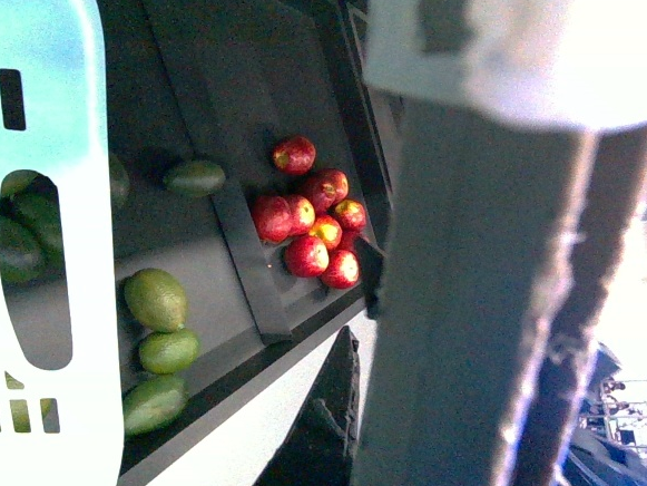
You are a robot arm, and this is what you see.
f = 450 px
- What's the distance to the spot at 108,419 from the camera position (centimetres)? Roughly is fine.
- About 19 cm.
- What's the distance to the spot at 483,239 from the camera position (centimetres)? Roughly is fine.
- About 4 cm.
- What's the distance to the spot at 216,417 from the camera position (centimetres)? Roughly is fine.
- About 51 cm.
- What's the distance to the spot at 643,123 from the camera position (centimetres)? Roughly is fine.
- About 4 cm.
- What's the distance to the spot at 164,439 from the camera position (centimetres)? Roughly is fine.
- About 44 cm.
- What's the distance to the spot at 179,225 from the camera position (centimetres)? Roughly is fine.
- About 59 cm.
